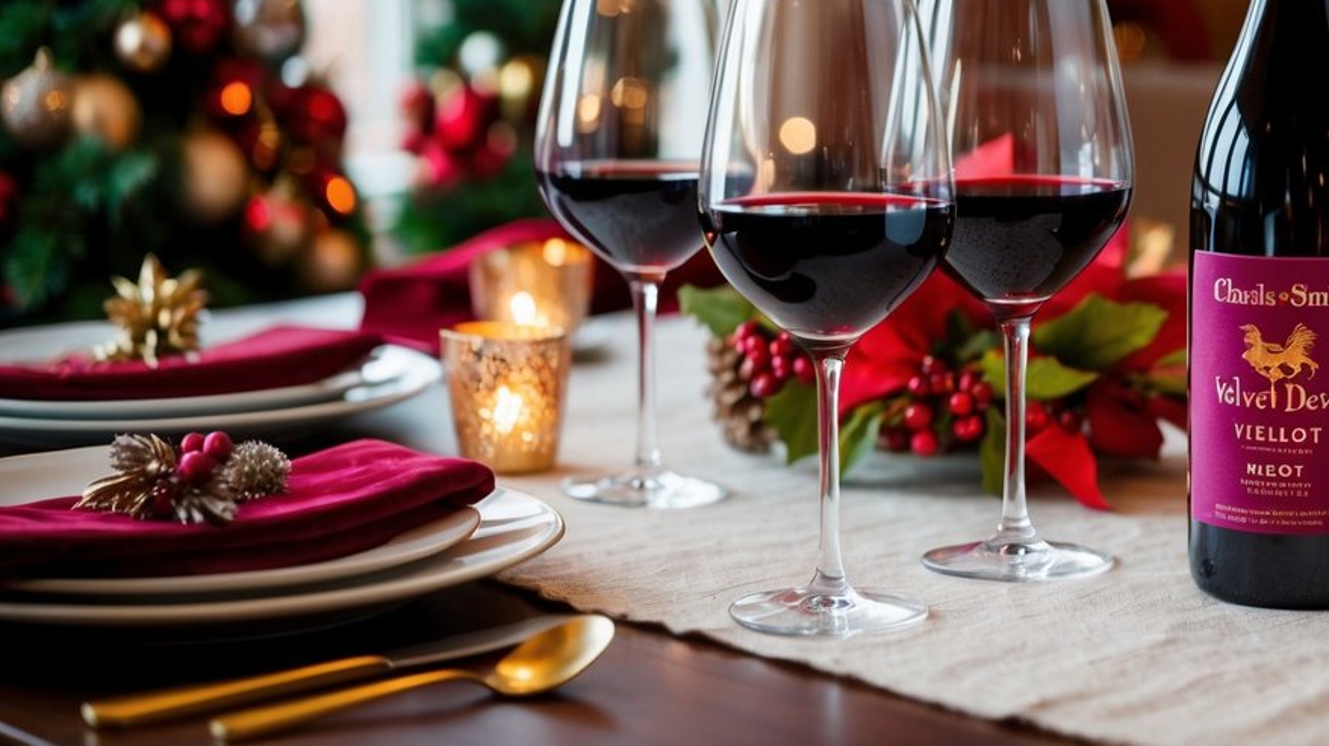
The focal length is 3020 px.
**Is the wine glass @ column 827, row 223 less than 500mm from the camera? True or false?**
False.

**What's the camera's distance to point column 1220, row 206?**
1109mm.

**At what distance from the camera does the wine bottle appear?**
1100mm.

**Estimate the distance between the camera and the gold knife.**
963mm.

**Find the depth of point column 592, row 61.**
1285mm.

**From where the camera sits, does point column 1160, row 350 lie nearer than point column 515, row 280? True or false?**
True.

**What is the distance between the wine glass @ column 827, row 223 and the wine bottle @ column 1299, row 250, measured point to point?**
177mm.

